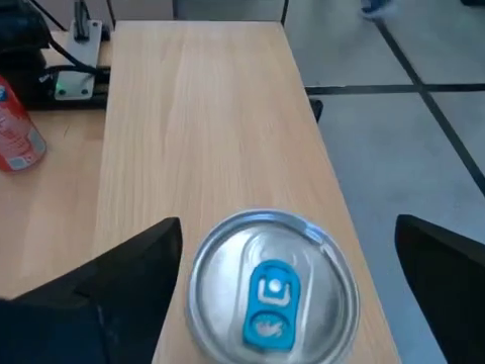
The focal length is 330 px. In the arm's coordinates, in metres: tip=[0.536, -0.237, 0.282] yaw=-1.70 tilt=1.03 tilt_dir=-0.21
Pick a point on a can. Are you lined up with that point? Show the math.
Can: at (272, 306)
Spot straight below the gripper: (247, 330)
Gap right in the picture ≈ 0.015 m
Gap up in the picture ≈ 0.014 m
Picture right, in the arm's axes = (cos(yaw), sin(yaw)) = (cos(-1.70), sin(-1.70)) = (-0.129, -0.992)
Picture up, in the arm's axes = (-sin(yaw), cos(yaw)) = (0.992, -0.129)
Move = gap right × picture right + gap up × picture up = 0.015 × (-0.129, -0.992) + 0.014 × (0.992, -0.129) = (0.012, -0.017) m
Target = tip + move = (0.536, -0.237) + (0.012, -0.017) = (0.548, -0.254) m
Distance to move = √(0.012² + (-0.017)²) = 0.021 m
Lined up (within 0.02 m)? 0.021 ≥ 0.02, so no
